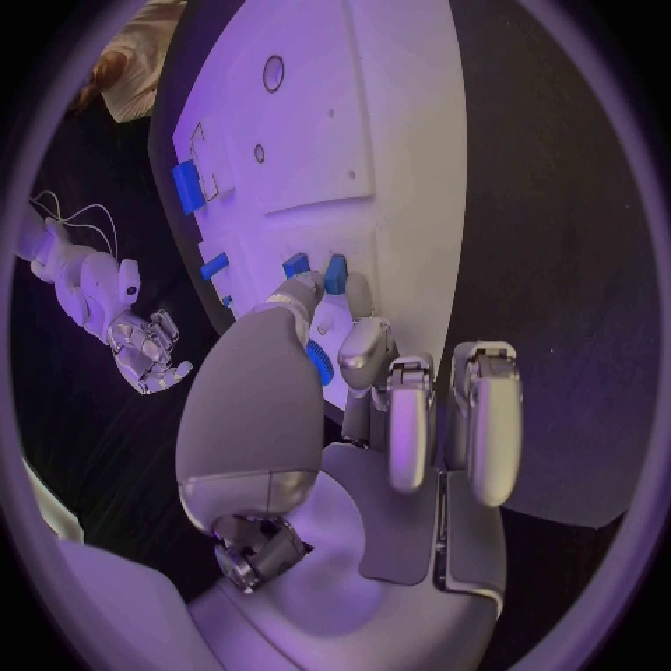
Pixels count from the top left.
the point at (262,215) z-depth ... 160 mm
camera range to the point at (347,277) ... 130 mm
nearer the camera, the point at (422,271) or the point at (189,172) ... The point at (422,271)
